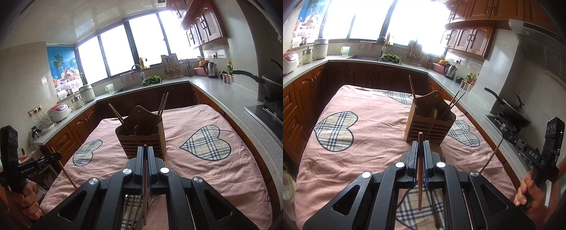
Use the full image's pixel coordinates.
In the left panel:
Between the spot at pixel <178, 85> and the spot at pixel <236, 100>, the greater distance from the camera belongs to the spot at pixel <178, 85>.
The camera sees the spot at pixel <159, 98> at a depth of 147 cm.
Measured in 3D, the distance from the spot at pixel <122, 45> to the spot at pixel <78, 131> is 185 cm.
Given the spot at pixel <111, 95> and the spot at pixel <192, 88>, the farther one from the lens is the spot at pixel <111, 95>.
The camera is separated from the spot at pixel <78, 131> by 121 cm.
